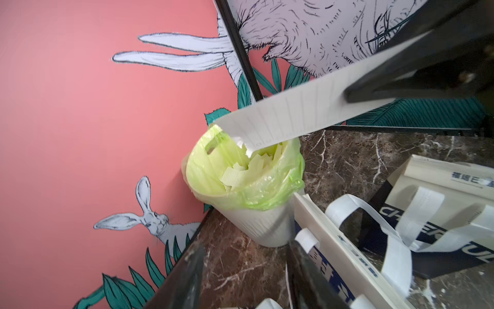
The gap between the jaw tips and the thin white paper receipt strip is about 10 cm.
